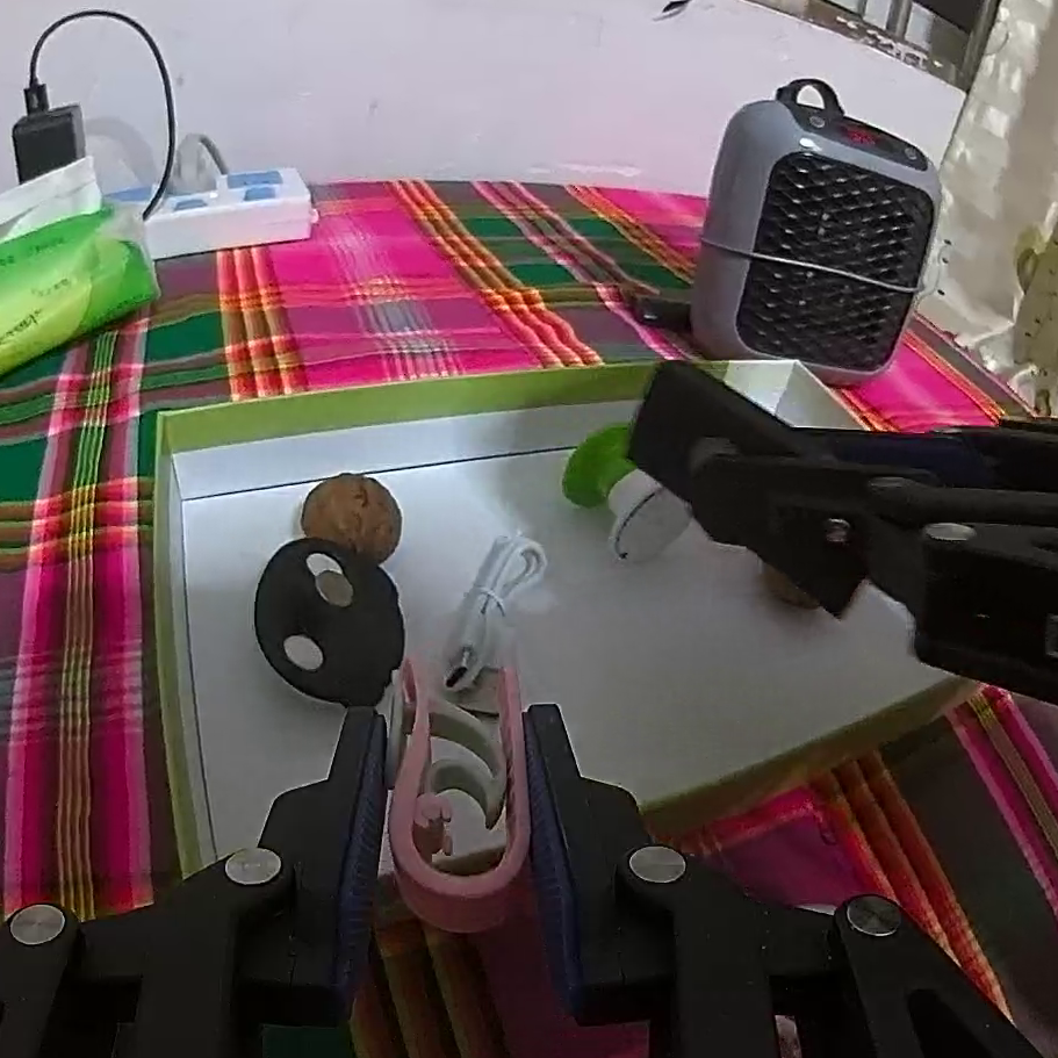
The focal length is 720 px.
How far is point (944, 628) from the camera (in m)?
0.08
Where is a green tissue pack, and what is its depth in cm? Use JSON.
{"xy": [11, 303], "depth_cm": 25.5}
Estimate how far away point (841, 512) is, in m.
0.11
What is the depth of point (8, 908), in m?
0.13
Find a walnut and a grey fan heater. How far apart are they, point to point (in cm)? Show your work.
Walnut: at (353, 512), depth ≈ 19.4 cm
Grey fan heater: at (818, 234), depth ≈ 26.0 cm
Difference across the image ≈ 22.5 cm
Depth difference = 26.0 − 19.4 = 6.6 cm
Straight-line distance = √(difference across the image² + depth difference²) = √(22.5² + 6.6²) = 23.4 cm
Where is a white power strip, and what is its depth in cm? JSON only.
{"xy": [231, 216], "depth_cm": 35.9}
